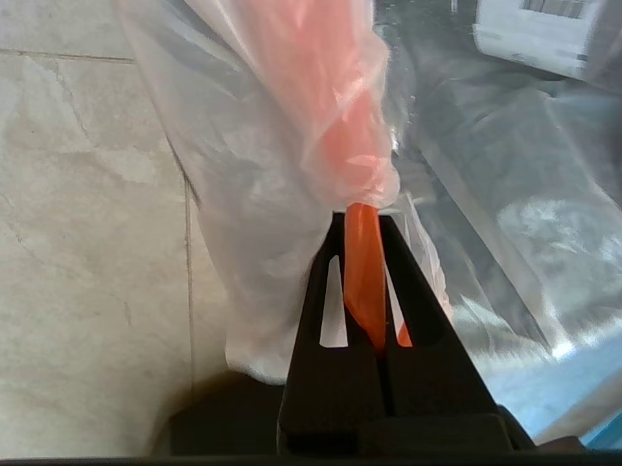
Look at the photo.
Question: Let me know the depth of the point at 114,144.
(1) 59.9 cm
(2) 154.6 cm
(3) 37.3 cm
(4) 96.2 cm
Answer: (3) 37.3 cm

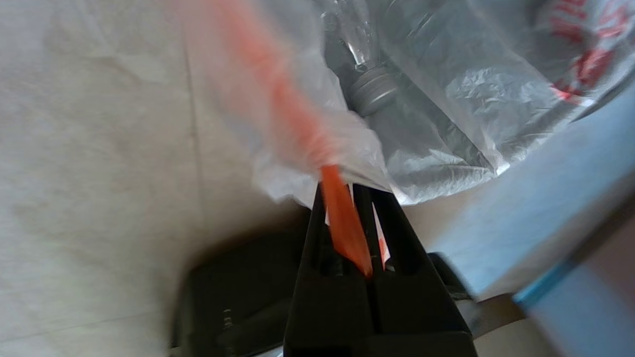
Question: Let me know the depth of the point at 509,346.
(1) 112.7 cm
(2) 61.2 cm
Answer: (1) 112.7 cm

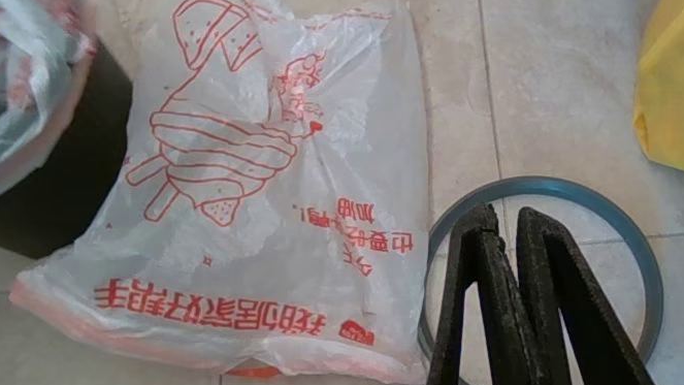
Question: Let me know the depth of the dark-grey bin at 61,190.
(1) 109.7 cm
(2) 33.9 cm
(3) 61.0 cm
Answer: (3) 61.0 cm

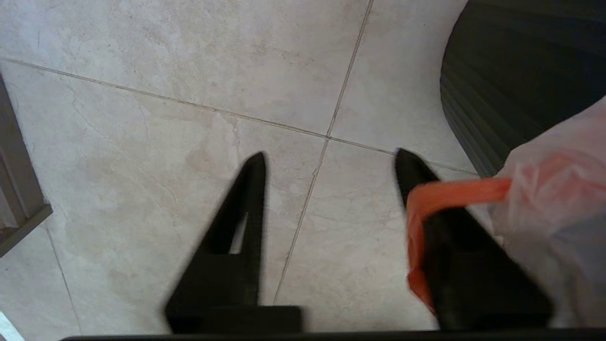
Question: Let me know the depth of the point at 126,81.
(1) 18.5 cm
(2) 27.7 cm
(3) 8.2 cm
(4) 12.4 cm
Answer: (2) 27.7 cm

